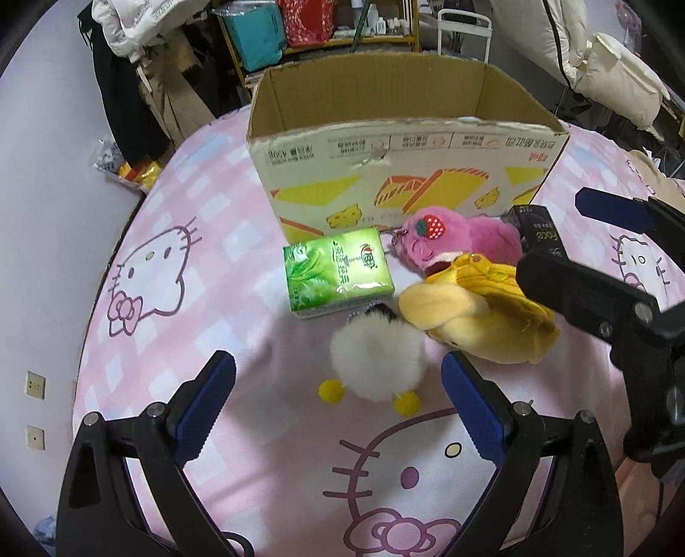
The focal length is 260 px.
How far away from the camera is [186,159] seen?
36.4cm

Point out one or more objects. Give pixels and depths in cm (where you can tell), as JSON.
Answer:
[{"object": "yellow plush pouch", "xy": [480, 312], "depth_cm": 12.5}, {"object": "cardboard box", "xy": [398, 142], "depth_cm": 13.9}, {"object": "wall", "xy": [43, 214]}, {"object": "green tissue pack", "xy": [338, 270], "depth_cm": 18.6}, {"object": "pink plush bear", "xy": [462, 242], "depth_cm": 16.7}, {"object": "bed sheet", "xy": [214, 300], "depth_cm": 21.3}]

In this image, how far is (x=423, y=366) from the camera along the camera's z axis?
0.558ft

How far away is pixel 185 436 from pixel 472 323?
0.140 metres

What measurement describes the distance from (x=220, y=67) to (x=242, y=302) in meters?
1.144

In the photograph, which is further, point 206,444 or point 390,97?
point 390,97

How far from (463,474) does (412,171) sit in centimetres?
21.0

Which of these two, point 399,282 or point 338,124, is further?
point 399,282

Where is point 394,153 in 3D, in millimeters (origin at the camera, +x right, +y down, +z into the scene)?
(34, -78, 147)

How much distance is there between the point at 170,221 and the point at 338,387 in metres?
0.284

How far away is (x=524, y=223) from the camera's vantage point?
191 millimetres

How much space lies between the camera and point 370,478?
0.137 m

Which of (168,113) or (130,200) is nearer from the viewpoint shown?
(168,113)

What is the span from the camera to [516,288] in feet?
0.367

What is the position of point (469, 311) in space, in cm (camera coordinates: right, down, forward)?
(6.9, 1.7, 12.6)

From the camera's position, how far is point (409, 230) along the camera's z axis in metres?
0.181

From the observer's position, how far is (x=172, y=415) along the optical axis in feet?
0.204

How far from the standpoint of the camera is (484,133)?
132 mm
